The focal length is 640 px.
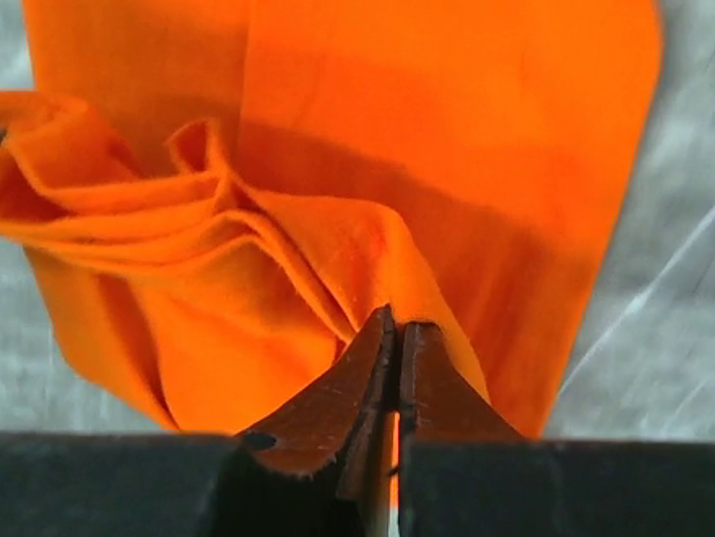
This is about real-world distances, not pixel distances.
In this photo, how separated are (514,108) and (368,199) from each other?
0.054 meters

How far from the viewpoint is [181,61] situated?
0.694ft

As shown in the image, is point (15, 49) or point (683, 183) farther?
point (15, 49)

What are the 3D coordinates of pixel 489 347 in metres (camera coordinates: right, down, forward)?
(0.043, 0.026, 0.207)

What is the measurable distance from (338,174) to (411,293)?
73 millimetres

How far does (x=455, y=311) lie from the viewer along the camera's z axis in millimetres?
205

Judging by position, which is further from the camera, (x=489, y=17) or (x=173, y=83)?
(x=173, y=83)

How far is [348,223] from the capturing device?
0.155m

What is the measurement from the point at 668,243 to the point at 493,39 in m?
0.080

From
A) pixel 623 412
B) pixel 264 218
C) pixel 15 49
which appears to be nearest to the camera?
pixel 264 218

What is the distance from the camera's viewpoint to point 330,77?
193mm

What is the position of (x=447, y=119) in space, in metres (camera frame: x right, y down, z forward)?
(0.027, -0.044, 0.186)

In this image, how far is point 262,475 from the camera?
4.2cm

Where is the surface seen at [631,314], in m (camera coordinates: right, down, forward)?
(0.086, 0.015, 0.195)

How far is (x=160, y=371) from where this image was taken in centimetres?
22.6

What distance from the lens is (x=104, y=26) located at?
0.217 metres

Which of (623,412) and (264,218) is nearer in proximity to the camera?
(264,218)

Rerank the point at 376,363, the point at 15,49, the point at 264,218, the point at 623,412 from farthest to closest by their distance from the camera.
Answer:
the point at 15,49, the point at 623,412, the point at 264,218, the point at 376,363

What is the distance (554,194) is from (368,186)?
0.058m

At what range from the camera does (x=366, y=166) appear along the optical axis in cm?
20.0

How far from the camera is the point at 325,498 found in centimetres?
4.9

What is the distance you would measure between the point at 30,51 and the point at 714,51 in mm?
223

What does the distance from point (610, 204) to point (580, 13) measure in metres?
0.054
